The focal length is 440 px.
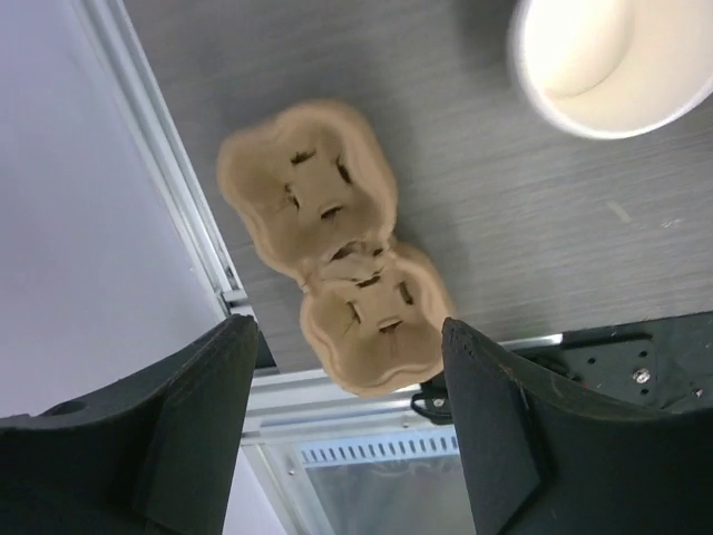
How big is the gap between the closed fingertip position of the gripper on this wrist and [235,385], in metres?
0.043

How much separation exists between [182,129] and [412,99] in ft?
0.607

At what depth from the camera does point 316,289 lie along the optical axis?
30.8 centimetres

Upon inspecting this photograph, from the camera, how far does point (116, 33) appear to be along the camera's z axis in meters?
0.333

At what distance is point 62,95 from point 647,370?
52.8 centimetres

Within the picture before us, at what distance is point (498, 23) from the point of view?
0.287m

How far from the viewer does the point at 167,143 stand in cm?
36.9

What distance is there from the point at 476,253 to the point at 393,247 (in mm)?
95

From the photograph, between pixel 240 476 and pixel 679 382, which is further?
pixel 240 476

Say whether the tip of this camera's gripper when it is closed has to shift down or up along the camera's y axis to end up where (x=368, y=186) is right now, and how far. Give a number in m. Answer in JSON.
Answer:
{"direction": "up", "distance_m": 0.070}

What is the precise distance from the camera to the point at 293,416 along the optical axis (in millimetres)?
462

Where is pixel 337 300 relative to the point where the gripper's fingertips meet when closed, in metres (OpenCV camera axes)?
(-0.012, 0.005, 0.189)

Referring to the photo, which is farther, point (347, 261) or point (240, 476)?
point (240, 476)

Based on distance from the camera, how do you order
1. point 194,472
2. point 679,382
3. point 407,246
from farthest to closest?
point 679,382
point 407,246
point 194,472

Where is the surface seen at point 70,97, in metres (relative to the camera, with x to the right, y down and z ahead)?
(-0.224, -0.135, 0.338)

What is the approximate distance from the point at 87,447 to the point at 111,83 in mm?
382

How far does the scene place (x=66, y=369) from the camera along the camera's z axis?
0.305 m

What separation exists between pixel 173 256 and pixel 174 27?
0.193 metres

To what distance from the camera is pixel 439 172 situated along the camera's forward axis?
0.335m

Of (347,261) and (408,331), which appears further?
(408,331)

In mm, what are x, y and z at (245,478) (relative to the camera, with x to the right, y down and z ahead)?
(-125, 234, 487)

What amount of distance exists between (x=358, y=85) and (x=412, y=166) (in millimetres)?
72

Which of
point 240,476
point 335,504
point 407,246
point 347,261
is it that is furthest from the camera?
point 335,504

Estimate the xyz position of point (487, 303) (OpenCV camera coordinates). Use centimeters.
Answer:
(11.1, 2.9, 37.5)

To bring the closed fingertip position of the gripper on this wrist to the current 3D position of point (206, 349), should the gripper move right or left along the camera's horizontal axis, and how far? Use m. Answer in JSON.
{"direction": "left", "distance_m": 0.034}

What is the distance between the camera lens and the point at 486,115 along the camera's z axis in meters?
0.312

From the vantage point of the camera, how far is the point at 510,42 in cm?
29.1
